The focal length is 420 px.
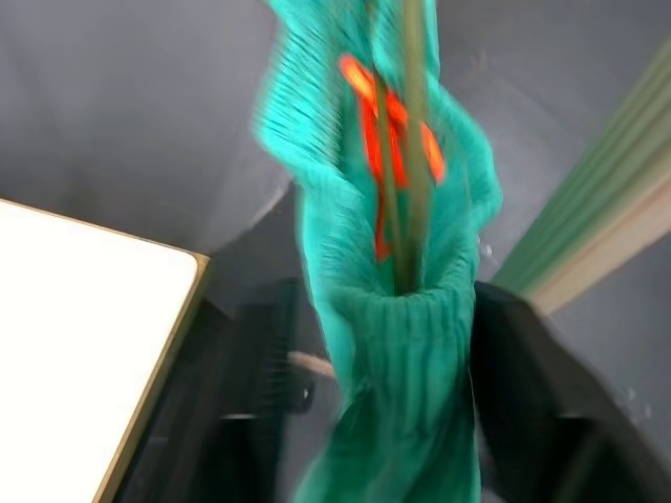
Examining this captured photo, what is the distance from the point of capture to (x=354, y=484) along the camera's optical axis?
78 mm

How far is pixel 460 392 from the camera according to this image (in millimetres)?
78

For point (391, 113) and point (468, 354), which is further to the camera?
point (391, 113)

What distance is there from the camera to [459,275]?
0.260 feet

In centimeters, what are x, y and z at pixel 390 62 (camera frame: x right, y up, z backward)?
(1.6, 5.0, -11.0)

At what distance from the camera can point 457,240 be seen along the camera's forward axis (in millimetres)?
88

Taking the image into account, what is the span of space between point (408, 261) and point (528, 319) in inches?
1.12

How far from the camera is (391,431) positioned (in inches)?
2.99

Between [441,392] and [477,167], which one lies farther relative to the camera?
[477,167]

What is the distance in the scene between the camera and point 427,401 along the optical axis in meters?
0.075

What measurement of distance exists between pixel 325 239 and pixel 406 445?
0.045 m

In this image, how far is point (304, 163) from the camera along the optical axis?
104 millimetres

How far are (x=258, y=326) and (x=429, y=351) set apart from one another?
0.101 ft

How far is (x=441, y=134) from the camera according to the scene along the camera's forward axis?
0.350 feet

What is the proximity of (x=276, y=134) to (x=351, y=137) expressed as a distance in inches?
0.79

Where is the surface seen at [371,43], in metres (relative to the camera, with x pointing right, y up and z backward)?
(0.011, 0.057, -0.113)

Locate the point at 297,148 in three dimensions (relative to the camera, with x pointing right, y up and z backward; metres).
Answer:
(-0.009, 0.027, -0.107)

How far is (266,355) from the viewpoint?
0.224 feet

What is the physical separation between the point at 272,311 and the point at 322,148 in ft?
0.165

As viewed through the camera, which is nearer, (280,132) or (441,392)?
(441,392)

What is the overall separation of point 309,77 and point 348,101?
0.013 m
